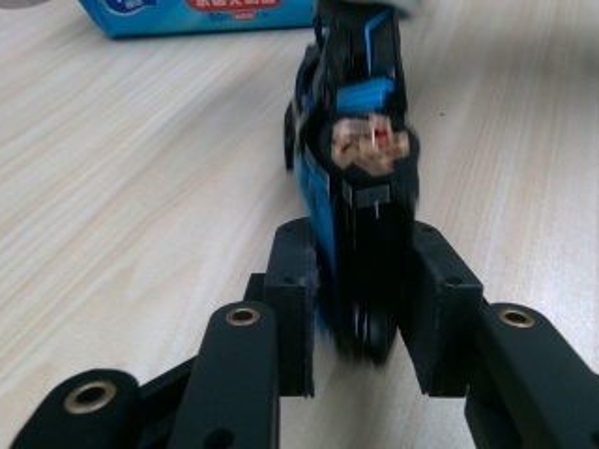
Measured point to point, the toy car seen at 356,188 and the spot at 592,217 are 5 in apart.
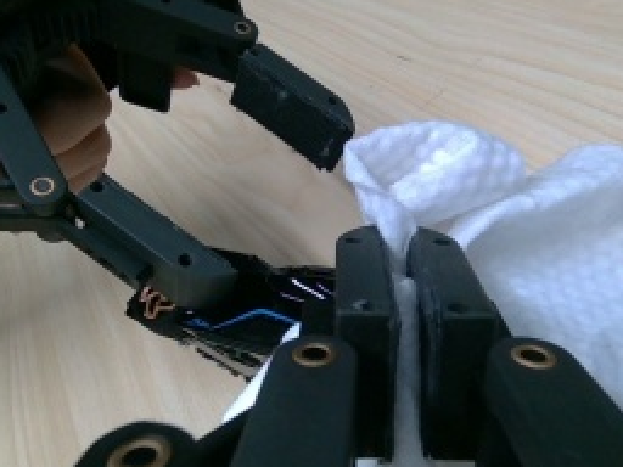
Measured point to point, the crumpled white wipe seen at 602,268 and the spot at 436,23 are 10 in apart.
